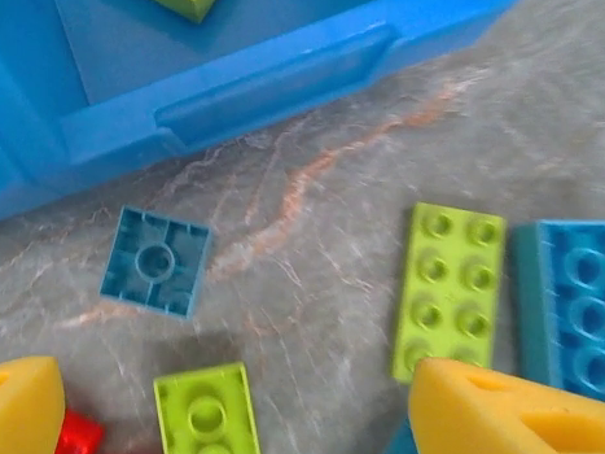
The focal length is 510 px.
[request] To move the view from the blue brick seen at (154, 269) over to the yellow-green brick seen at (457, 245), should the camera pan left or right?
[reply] right
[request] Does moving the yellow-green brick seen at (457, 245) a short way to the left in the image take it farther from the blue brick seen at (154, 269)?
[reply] no
